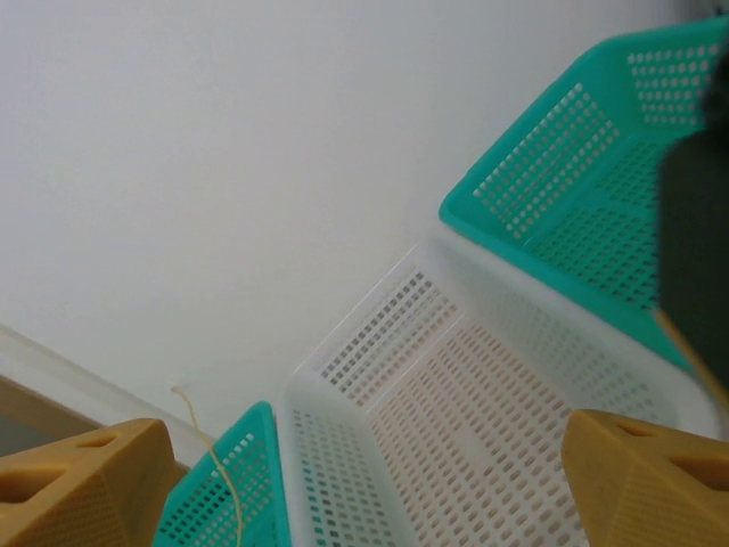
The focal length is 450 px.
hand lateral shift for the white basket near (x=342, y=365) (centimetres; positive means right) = -2.4
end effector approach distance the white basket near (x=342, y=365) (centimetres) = 34.2
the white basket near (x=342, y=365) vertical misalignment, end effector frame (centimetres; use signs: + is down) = 25.0
